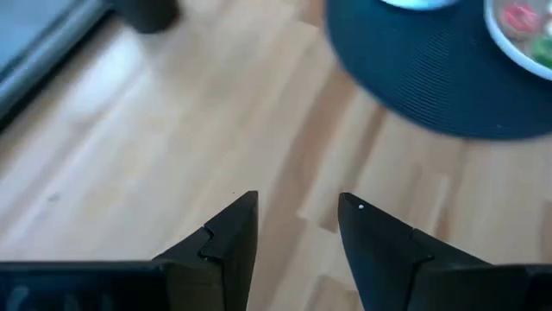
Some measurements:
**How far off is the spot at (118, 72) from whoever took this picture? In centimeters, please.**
~36.0 centimeters

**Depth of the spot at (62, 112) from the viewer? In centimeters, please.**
~33.9 centimeters

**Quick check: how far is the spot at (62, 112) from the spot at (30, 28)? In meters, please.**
~0.146 meters

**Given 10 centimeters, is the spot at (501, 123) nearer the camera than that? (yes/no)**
no

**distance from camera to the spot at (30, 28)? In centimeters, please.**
~37.7 centimeters

